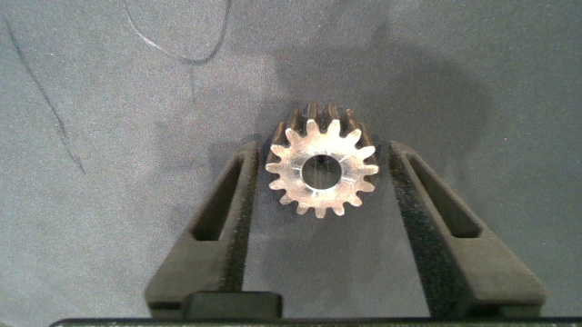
farthest of the surface at <75, 112> and the surface at <232, 22> - The surface at <75, 112>
more distant of the surface at <446, 41> / the surface at <168, 277> - The surface at <446, 41>
the surface at <205, 63> distance from lens - 118 millimeters
measured depth of the surface at <229, 275> - 71 millimeters
the surface at <72, 296> camera distance - 192 millimeters
